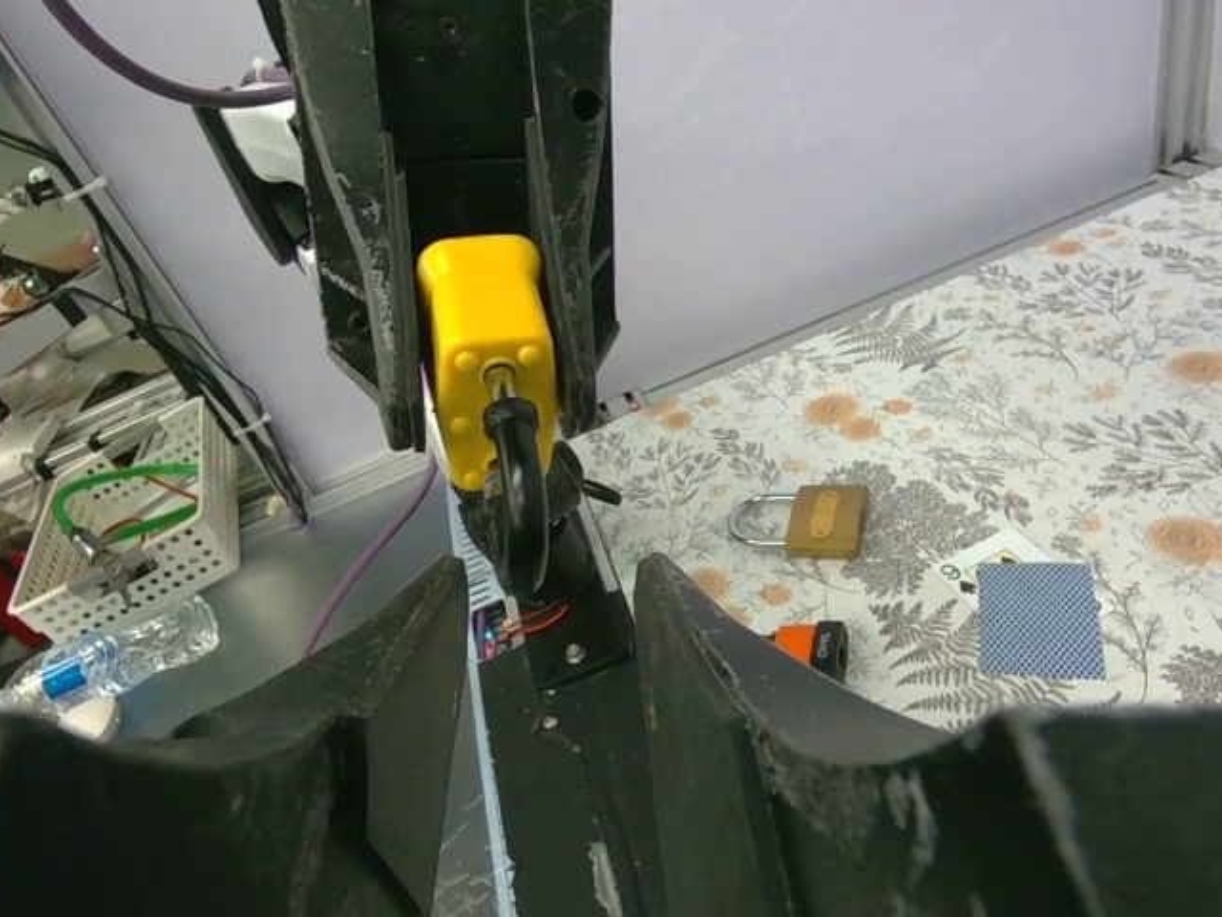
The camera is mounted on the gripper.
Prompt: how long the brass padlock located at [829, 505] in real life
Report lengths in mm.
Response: 105 mm.

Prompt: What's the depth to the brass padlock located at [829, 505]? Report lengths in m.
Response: 0.60 m.

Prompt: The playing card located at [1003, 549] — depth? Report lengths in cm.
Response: 54 cm.

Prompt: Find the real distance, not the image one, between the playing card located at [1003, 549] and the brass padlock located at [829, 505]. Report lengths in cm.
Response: 12 cm.

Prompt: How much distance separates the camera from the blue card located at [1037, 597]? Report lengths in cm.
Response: 50 cm.

